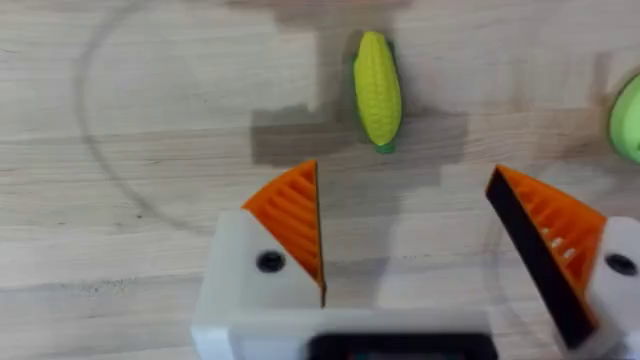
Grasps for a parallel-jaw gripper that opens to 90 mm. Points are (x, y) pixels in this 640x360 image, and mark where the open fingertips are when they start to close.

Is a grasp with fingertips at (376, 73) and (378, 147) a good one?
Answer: No

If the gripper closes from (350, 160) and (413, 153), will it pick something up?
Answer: No

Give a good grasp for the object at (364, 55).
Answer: [[343, 102], [409, 92]]

